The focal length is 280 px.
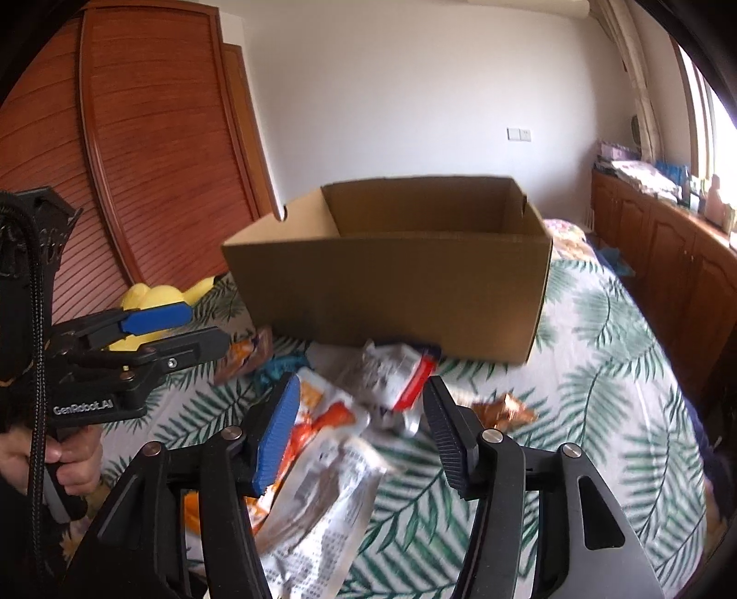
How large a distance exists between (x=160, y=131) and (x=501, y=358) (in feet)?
3.725

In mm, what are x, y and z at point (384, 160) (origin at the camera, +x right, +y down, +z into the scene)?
(172, -1022, 1820)

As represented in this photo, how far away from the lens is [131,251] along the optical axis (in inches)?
25.67

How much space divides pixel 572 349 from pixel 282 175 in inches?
91.06

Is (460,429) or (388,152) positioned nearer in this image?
(460,429)

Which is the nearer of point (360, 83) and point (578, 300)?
point (578, 300)

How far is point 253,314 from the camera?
31.2cm

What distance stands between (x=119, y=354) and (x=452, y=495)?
209mm

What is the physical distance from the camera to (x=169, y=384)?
10.78 inches

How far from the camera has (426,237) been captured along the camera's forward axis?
0.599 feet

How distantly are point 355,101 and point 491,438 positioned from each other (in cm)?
211.1

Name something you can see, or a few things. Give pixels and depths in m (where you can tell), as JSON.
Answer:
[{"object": "bed", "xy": [599, 392]}, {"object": "snacks", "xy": [323, 443], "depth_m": 0.183}]

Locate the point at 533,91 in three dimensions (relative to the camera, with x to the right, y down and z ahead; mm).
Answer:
(1134, -1396, 1195)

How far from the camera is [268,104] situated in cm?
172.1

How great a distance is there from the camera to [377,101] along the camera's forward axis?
1567 mm

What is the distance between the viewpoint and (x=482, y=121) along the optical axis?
145.3 centimetres

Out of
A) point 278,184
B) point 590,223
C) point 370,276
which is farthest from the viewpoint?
point 278,184

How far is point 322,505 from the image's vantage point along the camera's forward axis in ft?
0.458
